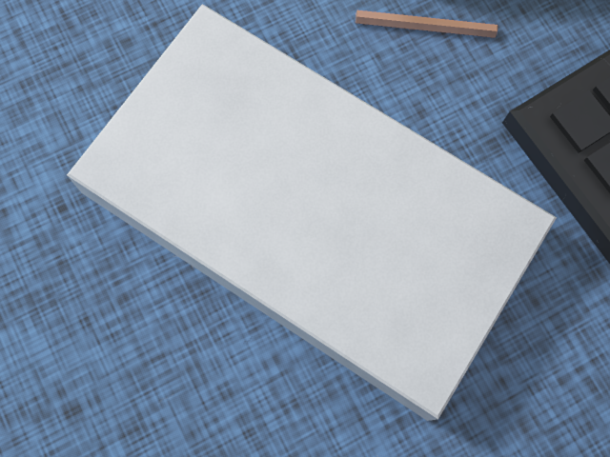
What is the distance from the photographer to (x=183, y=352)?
25.1 cm

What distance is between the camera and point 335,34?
28.4cm

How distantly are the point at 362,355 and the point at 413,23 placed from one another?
127 millimetres

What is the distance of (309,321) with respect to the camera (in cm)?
23.4

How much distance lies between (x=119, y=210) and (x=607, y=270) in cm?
16.7

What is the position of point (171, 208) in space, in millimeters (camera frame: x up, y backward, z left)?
(6, -243, 43)

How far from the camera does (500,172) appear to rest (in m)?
0.270

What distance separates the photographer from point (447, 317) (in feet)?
0.773

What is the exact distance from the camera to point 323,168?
0.813 ft

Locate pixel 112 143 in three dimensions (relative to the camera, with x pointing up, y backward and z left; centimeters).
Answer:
(2.8, -24.9, 6.3)

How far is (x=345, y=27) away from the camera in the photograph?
28.5 cm

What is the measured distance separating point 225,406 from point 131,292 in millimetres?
50

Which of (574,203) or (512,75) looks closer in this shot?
(574,203)

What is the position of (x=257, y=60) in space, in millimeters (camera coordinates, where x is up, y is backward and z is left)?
(57, -258, 16)

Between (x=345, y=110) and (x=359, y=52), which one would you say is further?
(x=359, y=52)

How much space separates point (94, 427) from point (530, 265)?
15.5 cm

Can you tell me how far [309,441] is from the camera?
24.4cm

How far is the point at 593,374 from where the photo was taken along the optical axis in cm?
25.2

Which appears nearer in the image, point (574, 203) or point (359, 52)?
point (574, 203)

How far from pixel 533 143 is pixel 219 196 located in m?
0.109
